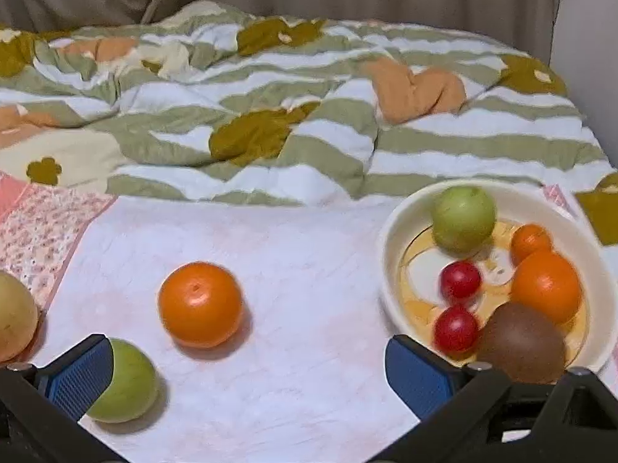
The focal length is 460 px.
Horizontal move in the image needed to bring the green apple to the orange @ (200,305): left.
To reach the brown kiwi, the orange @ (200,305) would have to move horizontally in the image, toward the right.
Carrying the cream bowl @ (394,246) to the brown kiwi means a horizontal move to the right in the frame.
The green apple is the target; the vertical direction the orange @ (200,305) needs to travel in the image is up.
